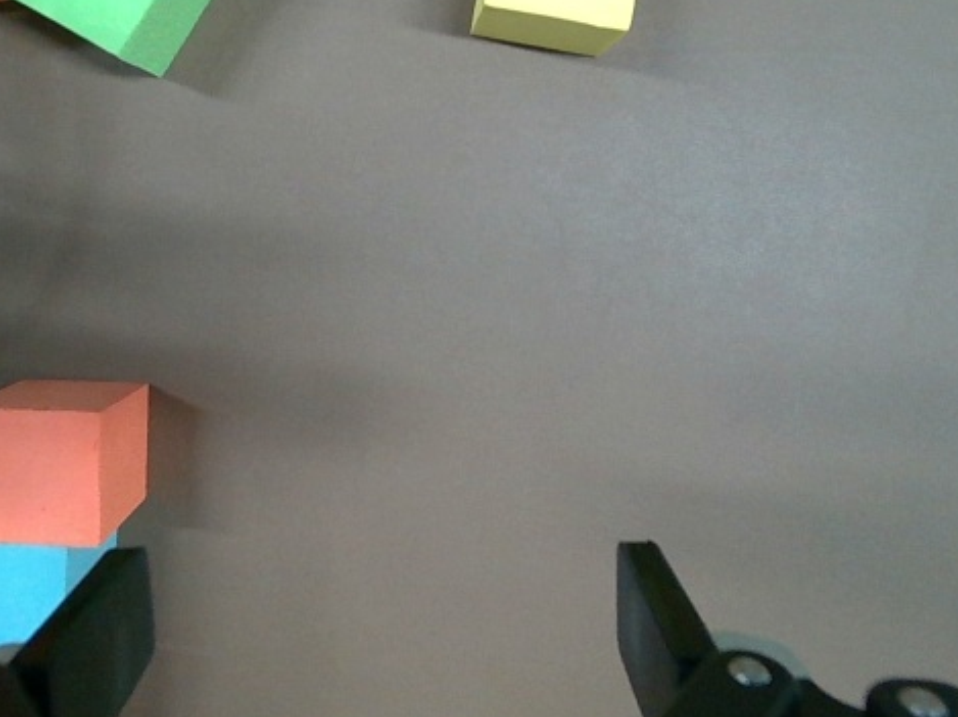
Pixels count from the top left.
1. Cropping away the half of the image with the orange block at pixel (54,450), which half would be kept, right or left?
right
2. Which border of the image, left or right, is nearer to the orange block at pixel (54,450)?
left
